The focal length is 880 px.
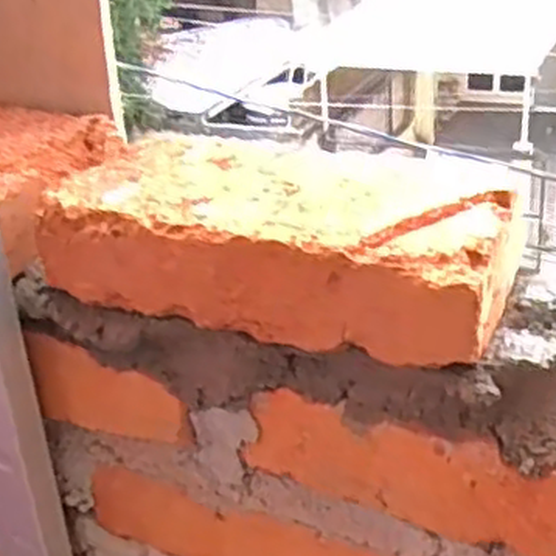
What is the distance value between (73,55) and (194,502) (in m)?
0.243

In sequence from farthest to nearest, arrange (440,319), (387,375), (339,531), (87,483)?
(87,483) > (339,531) > (387,375) > (440,319)

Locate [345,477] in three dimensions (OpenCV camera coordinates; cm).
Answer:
(2.8, 8.3, 37.2)

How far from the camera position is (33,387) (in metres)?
0.425

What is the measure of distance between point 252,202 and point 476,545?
0.168 m

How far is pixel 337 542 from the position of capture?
399 millimetres

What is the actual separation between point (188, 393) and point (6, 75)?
0.238 m

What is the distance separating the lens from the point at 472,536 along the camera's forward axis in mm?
358

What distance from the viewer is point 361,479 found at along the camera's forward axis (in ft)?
1.211

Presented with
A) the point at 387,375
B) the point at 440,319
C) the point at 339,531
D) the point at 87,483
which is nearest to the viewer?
the point at 440,319

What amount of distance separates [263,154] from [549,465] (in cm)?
19.2

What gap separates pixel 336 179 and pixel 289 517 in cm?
15.6

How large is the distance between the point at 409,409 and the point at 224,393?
81 millimetres

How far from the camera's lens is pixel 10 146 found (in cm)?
45.1

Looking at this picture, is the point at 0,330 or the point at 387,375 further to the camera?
the point at 0,330

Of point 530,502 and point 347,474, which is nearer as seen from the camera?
point 530,502

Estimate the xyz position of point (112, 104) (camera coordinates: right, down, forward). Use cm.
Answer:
(-9.0, -9.4, 47.7)

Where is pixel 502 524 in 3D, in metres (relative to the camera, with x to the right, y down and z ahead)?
(0.087, 0.096, 0.347)

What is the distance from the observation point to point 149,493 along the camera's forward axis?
0.450m

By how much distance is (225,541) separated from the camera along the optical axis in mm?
432

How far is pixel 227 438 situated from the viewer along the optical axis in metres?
0.404

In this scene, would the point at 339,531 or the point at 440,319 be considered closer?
the point at 440,319

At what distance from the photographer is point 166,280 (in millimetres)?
359
